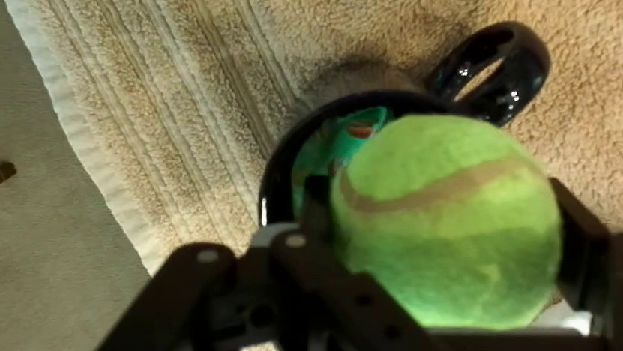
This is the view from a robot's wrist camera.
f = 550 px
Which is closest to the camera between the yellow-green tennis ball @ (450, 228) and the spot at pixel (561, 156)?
the yellow-green tennis ball @ (450, 228)
